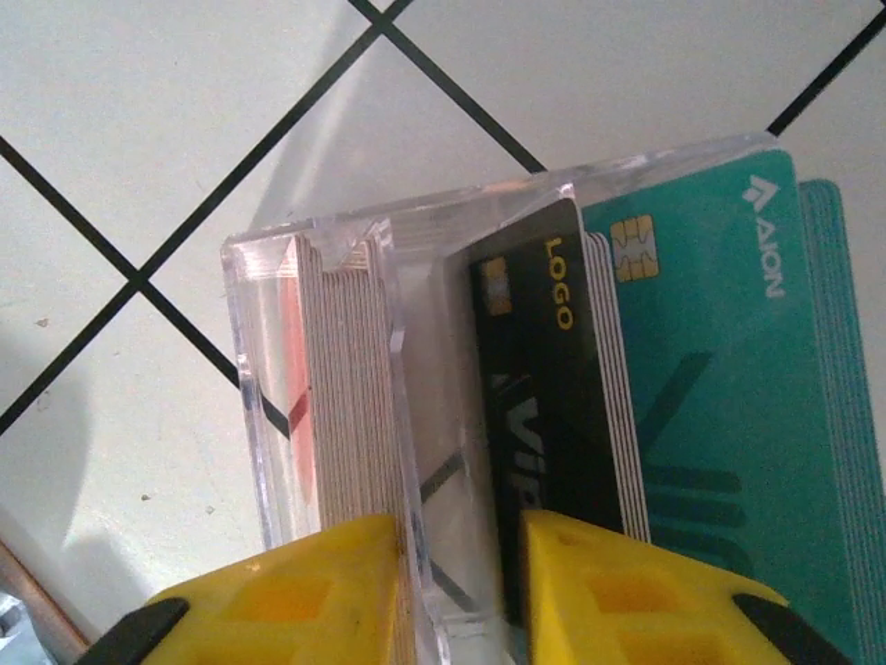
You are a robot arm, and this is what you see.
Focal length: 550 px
Can the camera see the black card right now? Return a boolean. true
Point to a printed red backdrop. not in view
